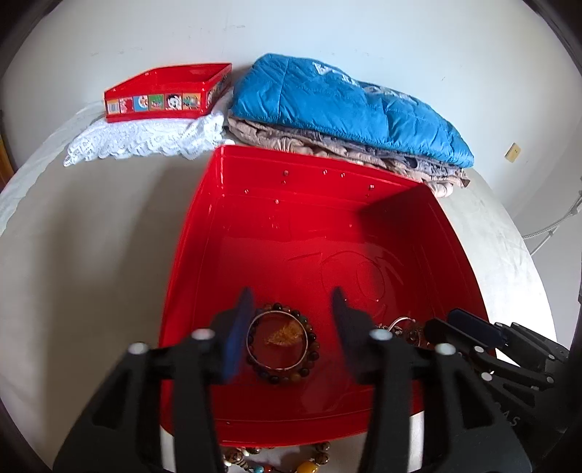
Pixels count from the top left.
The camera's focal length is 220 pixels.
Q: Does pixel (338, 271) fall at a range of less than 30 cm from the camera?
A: Yes.
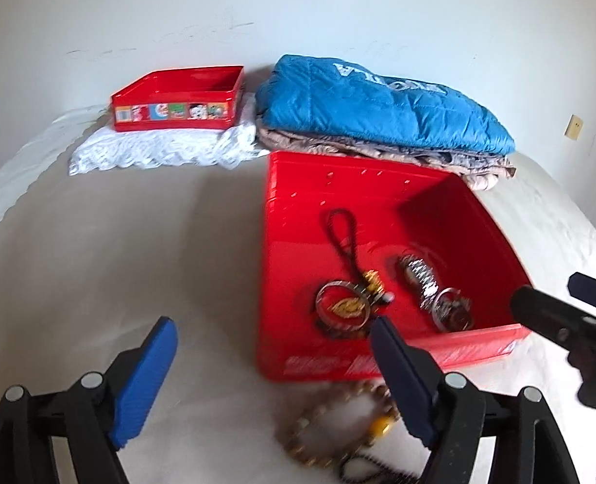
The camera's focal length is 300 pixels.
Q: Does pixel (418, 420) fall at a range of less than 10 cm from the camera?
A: Yes.
